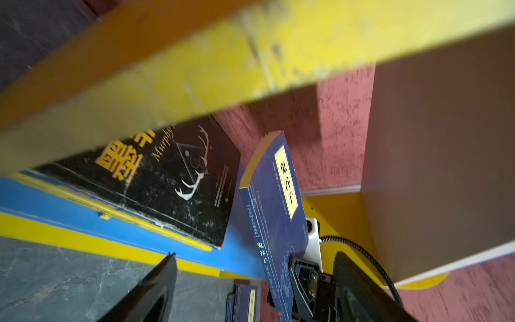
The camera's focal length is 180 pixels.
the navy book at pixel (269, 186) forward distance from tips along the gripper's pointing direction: 9.8 centimetres.
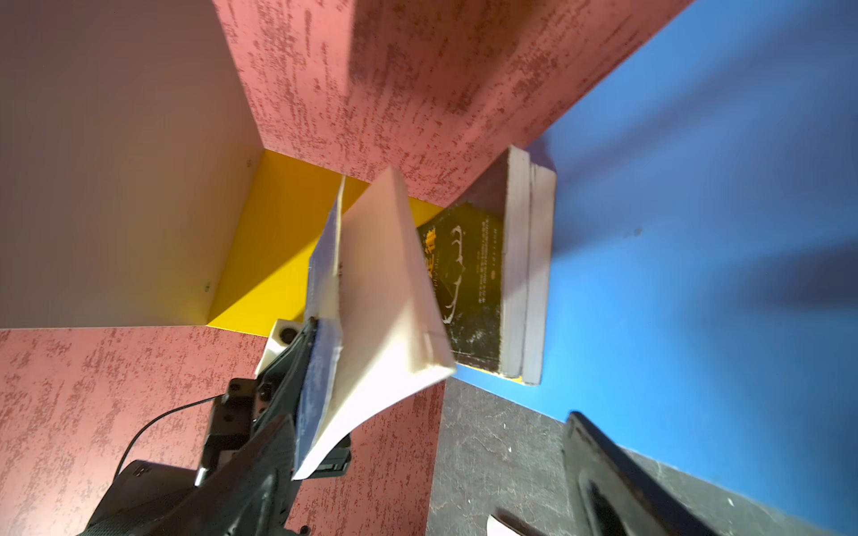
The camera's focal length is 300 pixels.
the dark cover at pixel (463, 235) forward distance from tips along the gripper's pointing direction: 18.9 centimetres.
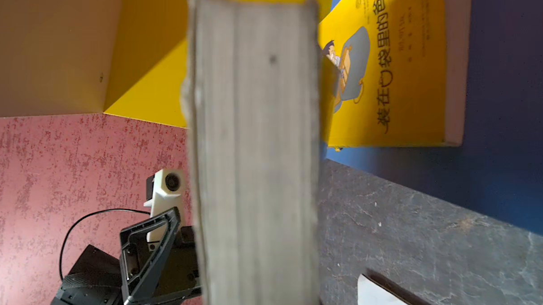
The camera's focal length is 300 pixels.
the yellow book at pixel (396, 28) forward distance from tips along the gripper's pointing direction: 16.1 centimetres.
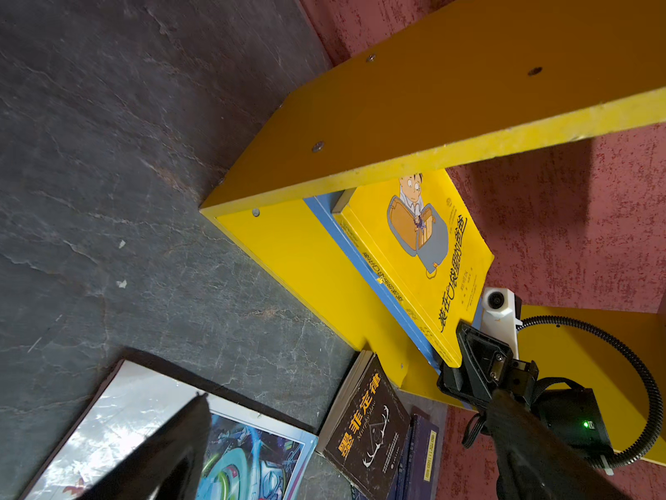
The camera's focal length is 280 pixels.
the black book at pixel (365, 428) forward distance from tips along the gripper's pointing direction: 21.5 centimetres.
